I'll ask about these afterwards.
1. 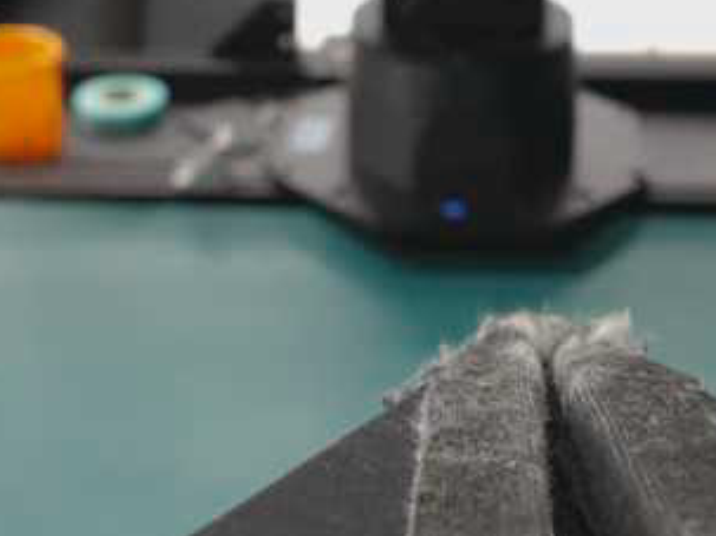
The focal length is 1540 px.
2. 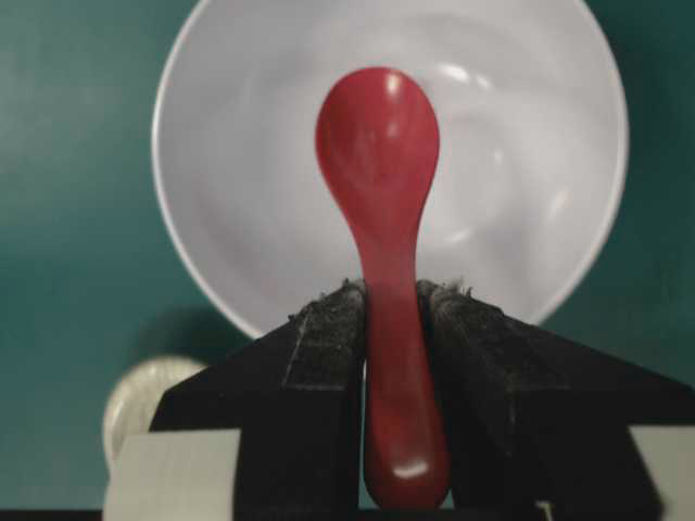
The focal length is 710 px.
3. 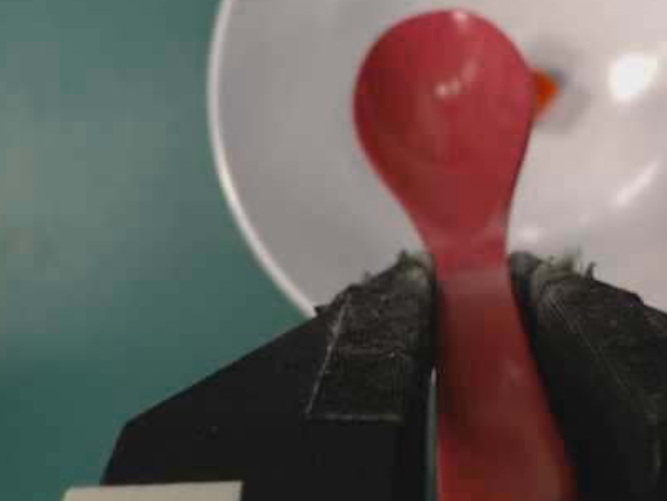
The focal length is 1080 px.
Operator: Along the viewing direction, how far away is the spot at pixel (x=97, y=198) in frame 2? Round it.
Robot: 12 in
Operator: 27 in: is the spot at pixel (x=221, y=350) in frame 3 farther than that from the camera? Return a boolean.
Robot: false
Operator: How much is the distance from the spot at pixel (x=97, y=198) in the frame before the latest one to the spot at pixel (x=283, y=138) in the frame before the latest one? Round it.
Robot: 4 in
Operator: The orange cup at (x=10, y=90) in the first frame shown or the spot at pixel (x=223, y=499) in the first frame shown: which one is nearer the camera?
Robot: the spot at pixel (x=223, y=499) in the first frame shown
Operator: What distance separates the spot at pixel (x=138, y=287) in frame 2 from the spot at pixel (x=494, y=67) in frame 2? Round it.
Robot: 7 in
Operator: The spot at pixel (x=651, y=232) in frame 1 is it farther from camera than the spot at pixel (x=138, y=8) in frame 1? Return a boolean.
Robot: false
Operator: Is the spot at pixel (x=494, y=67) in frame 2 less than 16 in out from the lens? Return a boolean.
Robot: true
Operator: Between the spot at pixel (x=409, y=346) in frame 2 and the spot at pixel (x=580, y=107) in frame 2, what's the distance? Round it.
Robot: 6 in
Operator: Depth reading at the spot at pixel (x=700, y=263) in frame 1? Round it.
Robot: 31 in
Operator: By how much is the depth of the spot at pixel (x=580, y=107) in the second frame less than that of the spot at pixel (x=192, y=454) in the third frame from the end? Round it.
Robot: 16 in
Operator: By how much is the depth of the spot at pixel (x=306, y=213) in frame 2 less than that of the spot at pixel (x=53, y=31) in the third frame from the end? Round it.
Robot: 47 in
